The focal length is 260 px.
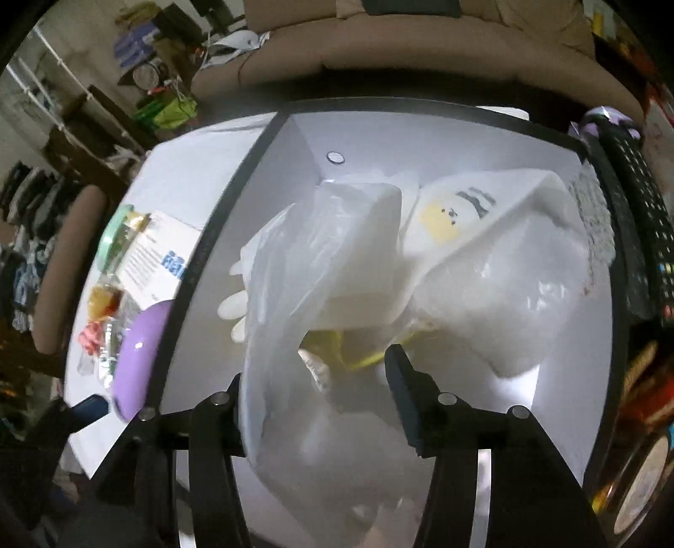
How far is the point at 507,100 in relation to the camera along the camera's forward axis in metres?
0.512

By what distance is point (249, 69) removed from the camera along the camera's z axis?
2.171 ft

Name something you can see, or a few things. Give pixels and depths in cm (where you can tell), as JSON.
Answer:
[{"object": "white printed box", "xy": [160, 261], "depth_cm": 29.4}, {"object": "clear plastic bag", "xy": [320, 270]}, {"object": "purple case", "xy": [139, 350], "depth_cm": 14.0}, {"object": "black remote", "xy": [640, 202]}]

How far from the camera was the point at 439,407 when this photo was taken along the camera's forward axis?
0.072 metres

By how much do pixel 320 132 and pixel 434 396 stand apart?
9.14 inches

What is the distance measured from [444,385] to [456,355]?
2.6cm

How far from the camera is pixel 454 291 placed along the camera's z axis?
0.554 ft

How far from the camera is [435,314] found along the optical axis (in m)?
0.172

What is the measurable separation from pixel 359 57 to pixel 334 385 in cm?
83.7

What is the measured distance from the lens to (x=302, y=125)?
8.43 inches

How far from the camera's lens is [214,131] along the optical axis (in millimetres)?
419

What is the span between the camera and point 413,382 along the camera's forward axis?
87 millimetres

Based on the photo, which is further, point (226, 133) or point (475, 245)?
point (226, 133)

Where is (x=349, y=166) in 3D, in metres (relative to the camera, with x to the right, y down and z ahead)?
(0.020, -0.119, 0.255)

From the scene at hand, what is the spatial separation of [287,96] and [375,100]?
789 mm

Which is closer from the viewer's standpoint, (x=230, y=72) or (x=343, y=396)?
(x=343, y=396)

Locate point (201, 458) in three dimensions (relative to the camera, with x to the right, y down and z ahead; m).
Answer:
(-0.035, 0.048, 0.051)

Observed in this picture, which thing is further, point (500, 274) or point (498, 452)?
point (500, 274)
